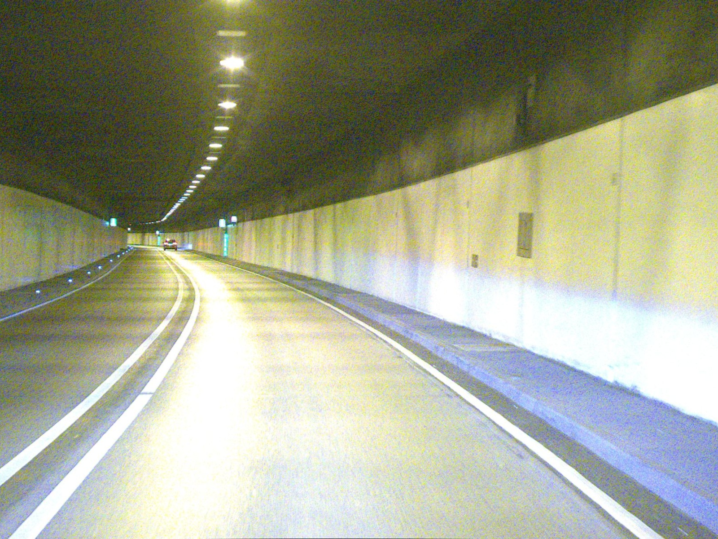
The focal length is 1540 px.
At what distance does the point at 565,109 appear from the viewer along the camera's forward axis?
18.7m

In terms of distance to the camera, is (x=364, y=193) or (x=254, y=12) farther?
(x=364, y=193)

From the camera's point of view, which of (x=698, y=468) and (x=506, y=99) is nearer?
(x=698, y=468)

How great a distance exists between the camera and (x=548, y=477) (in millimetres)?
10138

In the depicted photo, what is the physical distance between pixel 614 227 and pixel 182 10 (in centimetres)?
908

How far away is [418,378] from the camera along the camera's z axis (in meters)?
17.5

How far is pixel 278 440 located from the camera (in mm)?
11766

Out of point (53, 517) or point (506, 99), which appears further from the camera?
point (506, 99)

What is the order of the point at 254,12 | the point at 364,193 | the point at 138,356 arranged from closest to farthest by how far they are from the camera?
the point at 138,356 → the point at 254,12 → the point at 364,193

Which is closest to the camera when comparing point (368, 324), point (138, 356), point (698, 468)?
point (698, 468)

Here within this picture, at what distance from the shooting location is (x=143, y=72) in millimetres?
30950

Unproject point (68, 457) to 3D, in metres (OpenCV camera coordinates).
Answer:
(-2.00, 1.29, 10.57)

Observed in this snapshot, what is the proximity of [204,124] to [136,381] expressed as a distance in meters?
29.1

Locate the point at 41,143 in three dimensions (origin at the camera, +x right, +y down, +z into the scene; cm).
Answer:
(-917, -362, 4428)

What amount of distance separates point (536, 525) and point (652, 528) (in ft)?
2.05

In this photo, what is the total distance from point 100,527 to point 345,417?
551 centimetres

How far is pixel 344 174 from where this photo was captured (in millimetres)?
53097

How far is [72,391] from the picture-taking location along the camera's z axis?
15120 mm

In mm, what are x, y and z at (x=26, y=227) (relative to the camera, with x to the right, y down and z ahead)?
(-8959, -1126, 41318)

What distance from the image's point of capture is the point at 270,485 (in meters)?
9.58

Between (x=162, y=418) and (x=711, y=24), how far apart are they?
5607 millimetres

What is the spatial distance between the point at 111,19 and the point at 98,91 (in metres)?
12.1

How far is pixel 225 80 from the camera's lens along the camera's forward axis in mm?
32149
